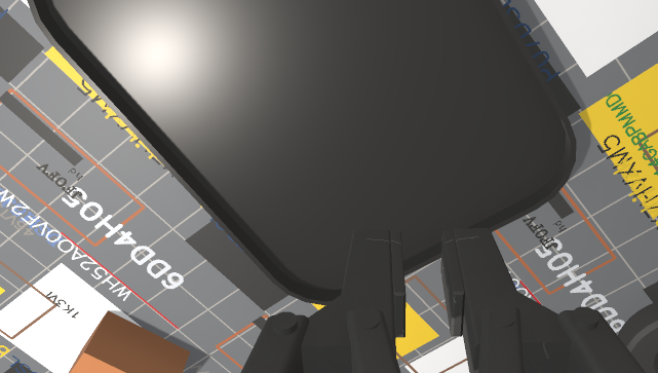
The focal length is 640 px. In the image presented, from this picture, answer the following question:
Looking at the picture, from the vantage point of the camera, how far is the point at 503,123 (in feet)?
1.314

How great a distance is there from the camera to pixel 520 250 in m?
0.452

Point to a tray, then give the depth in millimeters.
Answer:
[309, 77], 396 millimeters

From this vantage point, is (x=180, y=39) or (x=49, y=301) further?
(x=49, y=301)

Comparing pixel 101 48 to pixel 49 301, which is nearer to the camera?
pixel 101 48

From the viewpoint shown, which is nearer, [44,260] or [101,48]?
[101,48]

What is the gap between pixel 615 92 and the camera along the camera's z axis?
0.386 metres

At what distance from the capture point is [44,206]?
467 millimetres

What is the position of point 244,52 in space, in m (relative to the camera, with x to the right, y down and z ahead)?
(-0.051, -0.082, 0.392)

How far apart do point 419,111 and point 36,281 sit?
32.1 cm

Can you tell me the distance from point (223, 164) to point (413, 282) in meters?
0.164

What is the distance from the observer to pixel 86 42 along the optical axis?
39.7 centimetres

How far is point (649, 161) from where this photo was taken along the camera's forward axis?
0.408 m

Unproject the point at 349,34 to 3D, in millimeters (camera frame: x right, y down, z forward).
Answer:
(12, -91, 380)

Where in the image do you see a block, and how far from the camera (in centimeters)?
(125,368), 48.5 centimeters

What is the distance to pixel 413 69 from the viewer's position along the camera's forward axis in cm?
38.7

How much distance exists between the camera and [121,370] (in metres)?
0.482

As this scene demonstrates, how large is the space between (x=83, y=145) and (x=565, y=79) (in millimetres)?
317

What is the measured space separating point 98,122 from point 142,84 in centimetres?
4.5
